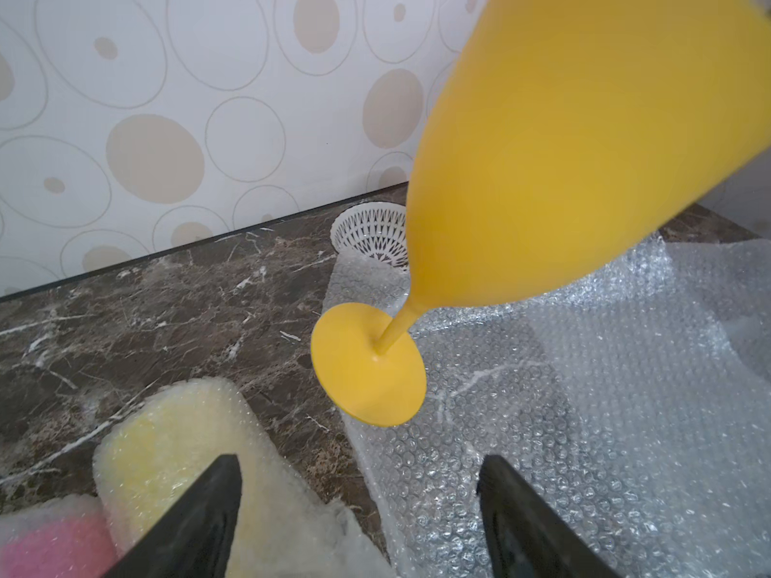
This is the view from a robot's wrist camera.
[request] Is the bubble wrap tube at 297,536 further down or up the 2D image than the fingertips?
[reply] The bubble wrap tube at 297,536 is further down in the 2D image.
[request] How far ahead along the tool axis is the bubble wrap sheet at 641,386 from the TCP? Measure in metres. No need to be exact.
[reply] 0.17 metres in the pointing direction.
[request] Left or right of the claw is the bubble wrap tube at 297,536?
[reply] Pretty sure it's left.
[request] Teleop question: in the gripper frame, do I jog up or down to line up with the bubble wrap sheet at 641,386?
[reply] It's down in the gripper's frame.
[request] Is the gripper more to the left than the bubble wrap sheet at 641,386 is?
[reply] yes
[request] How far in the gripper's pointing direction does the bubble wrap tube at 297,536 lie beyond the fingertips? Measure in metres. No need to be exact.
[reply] Approximately 0.04 metres.
